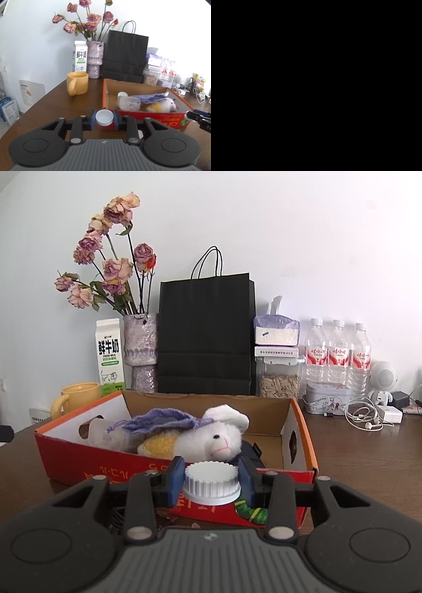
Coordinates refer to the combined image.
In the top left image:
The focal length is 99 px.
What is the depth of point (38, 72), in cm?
77.1
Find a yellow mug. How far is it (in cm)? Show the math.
Position in the image: (77, 85)
Endpoints: (66, 83), (88, 84)
Size in pixels = √((88 − 66)² + (84 − 83)²) = 22 px
Physical size ≈ 9.3 cm
Distance = focal length × physical size / size in pixels = 99 × 9.3 / 22 = 41.9 cm
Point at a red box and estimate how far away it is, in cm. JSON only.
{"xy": [171, 119], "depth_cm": 22.3}
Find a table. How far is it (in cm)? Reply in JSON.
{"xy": [52, 105], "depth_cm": 30.8}
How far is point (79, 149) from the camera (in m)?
0.05
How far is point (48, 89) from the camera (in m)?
0.82
